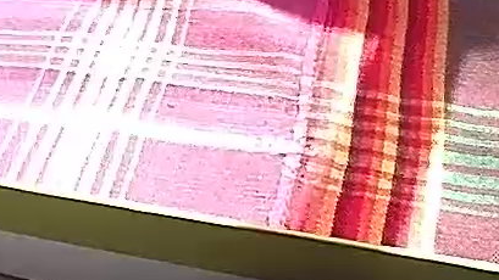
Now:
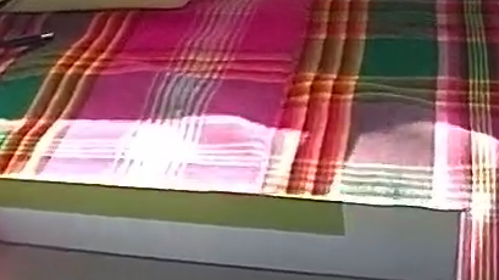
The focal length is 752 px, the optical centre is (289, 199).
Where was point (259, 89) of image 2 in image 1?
out of view
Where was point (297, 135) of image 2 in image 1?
[358, 43]
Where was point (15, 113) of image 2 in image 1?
out of view
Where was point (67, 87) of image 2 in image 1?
out of view
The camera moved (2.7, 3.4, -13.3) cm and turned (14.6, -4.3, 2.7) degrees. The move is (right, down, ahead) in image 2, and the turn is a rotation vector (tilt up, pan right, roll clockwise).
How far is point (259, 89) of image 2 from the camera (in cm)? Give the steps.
Same point in image 1: out of view, so can't triangulate
Depth ≈ 34.2 cm
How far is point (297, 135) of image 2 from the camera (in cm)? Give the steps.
Same point in image 1: (358, 43)
Lens distortion: small
Corrected for the turn = (358, 43) rotated by (-14.6, 4.3, -2.7) degrees = (411, 232)
Parallax in x = 411 − 297 = 114 px
Pixels from centre = 411 − 289 = 122 px
Depth = (focal length × move right − pixels from centre × move ahead) / parallax = (752 × 2.7 − 122 × (-13.3)) / 114 = (2030.4 − (-1622.6)) / 114 = 3653 / 114 = 32.0 cm
